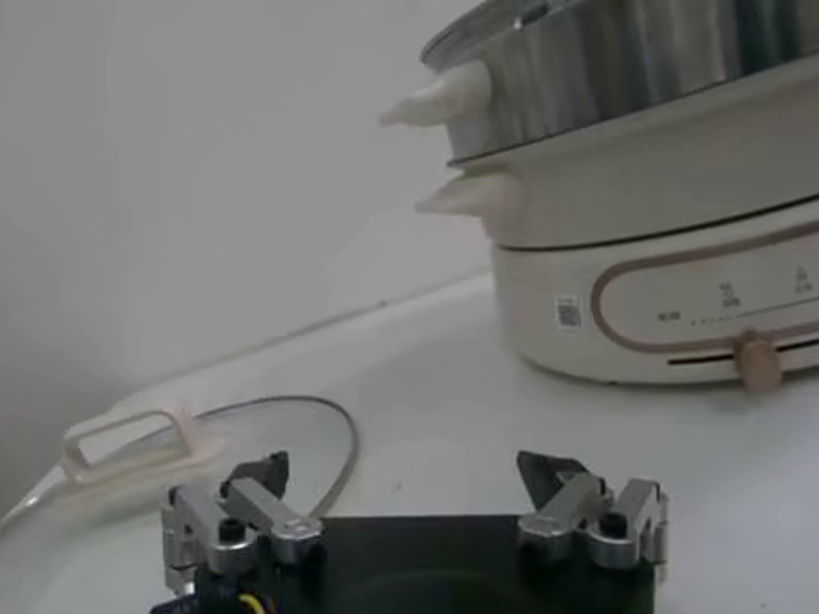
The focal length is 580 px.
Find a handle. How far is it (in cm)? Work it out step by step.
Location: (200, 445)
Endpoints: (132, 406), (143, 468)
Apparent span = sqrt((143 - 132)**2 + (468 - 406)**2) = 63 px
Physical span ~ 4.3 cm
Depth = focal length * physical span / apparent span = 580 * 4.3 / 63 = 39.6 cm
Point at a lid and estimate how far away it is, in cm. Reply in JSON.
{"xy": [63, 585], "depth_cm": 33.1}
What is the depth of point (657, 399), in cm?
31.0
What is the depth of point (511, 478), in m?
0.288
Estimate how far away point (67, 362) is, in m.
0.703
